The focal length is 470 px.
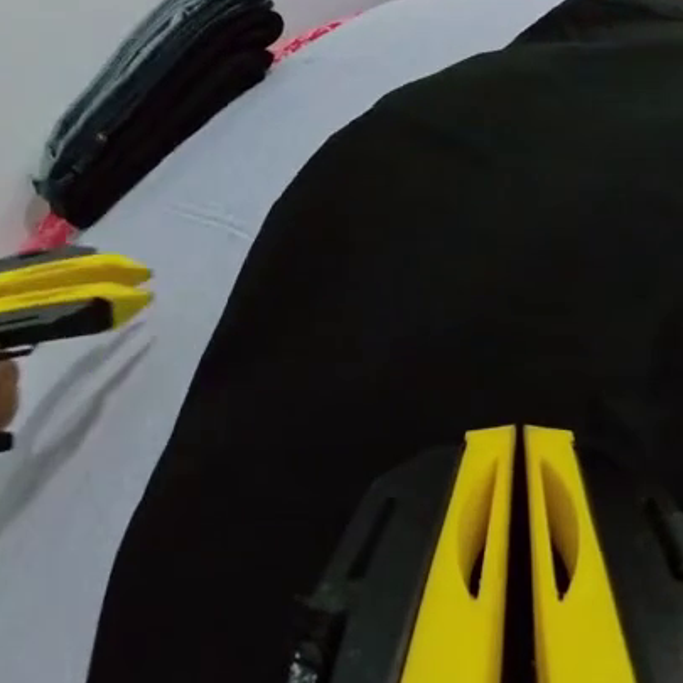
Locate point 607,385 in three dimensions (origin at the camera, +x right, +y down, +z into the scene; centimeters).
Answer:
(10.9, 1.5, 17.2)

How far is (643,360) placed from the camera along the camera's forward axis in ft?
0.56

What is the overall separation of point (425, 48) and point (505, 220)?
1.377 feet

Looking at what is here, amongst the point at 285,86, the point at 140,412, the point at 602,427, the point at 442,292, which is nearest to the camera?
the point at 602,427

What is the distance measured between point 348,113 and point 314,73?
0.676 ft

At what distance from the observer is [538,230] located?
225 millimetres

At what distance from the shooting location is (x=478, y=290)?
22.3cm

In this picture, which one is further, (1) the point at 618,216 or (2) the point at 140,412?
(2) the point at 140,412

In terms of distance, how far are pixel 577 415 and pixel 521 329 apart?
0.05m

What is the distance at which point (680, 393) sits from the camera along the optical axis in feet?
0.52

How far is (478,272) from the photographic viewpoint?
0.23 metres

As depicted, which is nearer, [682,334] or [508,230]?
[682,334]

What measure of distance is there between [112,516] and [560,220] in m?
0.34

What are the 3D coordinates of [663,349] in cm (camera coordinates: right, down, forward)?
(13.5, -0.2, 16.9)

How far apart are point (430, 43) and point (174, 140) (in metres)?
0.37

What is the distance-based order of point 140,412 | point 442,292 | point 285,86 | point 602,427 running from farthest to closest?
1. point 285,86
2. point 140,412
3. point 442,292
4. point 602,427

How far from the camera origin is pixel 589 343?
0.18 meters

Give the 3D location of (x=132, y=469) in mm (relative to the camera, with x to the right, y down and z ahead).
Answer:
(-151, 79, 319)

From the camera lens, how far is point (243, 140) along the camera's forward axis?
56.2cm

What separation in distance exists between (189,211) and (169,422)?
262 millimetres

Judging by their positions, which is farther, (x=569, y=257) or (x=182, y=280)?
(x=182, y=280)

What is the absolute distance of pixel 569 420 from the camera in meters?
0.17

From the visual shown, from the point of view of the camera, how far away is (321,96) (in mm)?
551
